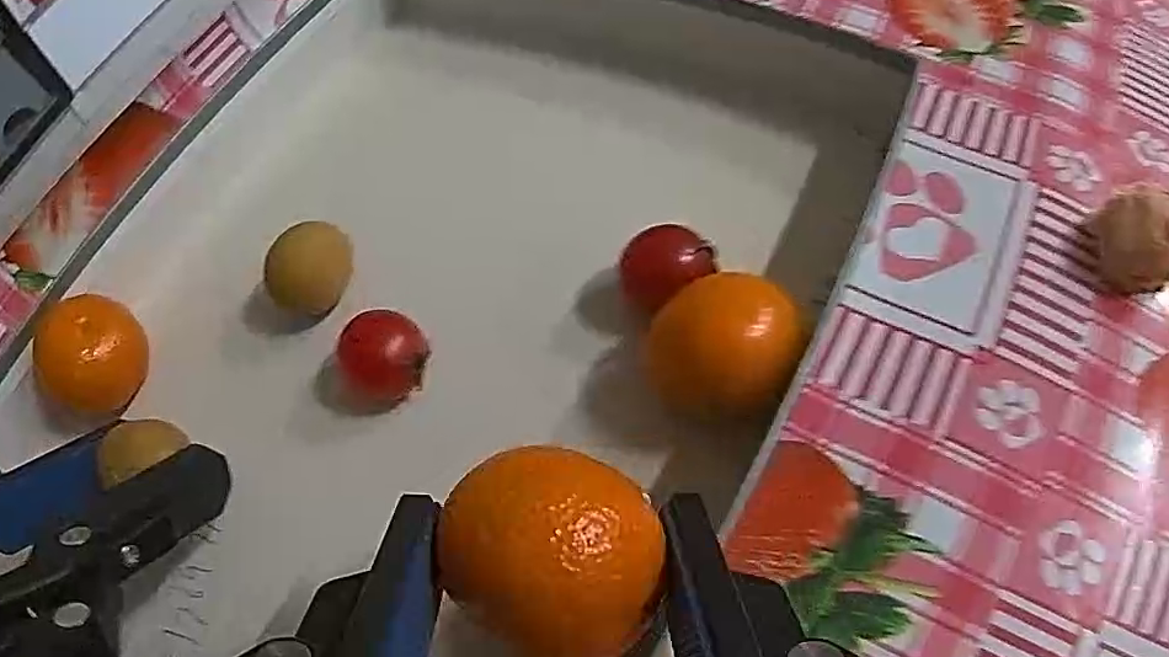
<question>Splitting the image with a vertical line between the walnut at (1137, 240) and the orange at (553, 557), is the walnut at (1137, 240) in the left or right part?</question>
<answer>right</answer>
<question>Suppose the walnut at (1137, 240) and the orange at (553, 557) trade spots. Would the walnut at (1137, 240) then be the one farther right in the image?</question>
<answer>no</answer>
